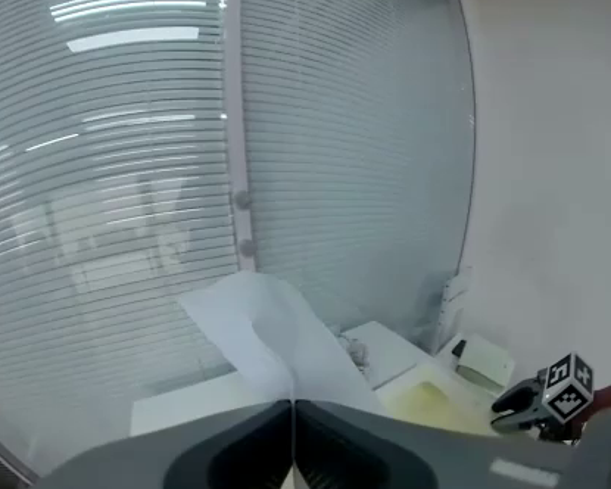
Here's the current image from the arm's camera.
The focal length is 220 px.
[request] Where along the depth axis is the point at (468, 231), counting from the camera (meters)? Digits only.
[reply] 1.09
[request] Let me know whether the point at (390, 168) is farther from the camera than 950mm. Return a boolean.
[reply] False
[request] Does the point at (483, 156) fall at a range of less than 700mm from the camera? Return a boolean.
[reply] False
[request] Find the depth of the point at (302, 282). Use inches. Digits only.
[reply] 24
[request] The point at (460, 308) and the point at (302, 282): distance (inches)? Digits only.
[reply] 43
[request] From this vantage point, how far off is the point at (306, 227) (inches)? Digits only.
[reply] 23
